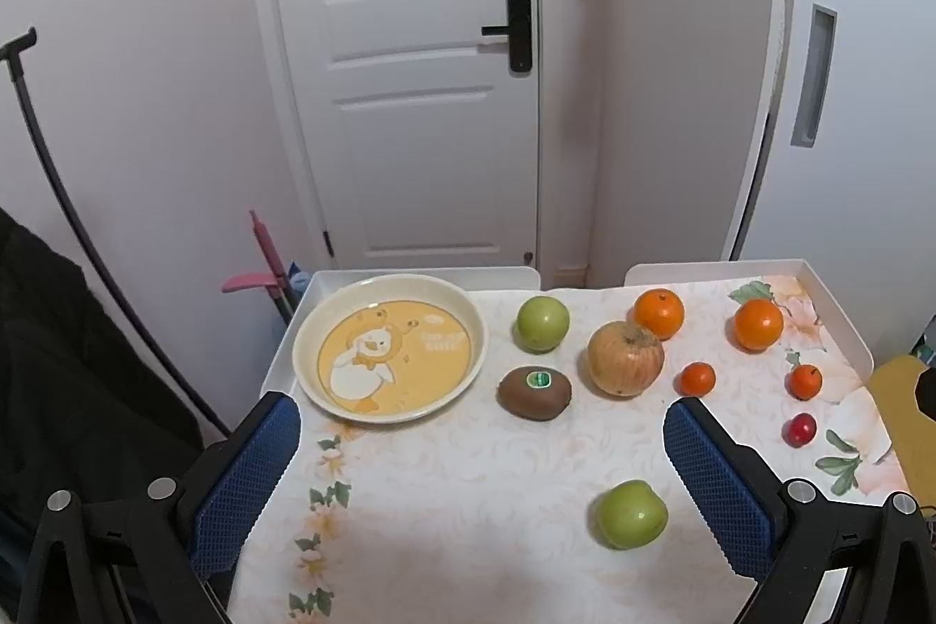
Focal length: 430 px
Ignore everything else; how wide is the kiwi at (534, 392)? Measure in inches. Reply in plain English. To grasp the kiwi at (534, 392), the gripper must open about 2.6 in.
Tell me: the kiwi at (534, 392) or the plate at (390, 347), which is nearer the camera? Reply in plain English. Of the kiwi at (534, 392) and the plate at (390, 347), nearest the camera position is the kiwi.
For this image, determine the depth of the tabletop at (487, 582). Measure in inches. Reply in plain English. In this image, the depth of the tabletop at (487, 582) is roughly 10.1 in.
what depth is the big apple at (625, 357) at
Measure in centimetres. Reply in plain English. The distance between the lens and the big apple at (625, 357) is 35.3 cm.
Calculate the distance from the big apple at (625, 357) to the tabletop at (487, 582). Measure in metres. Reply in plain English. The tabletop at (487, 582) lies at a distance from the big apple at (625, 357) of about 0.217 m.
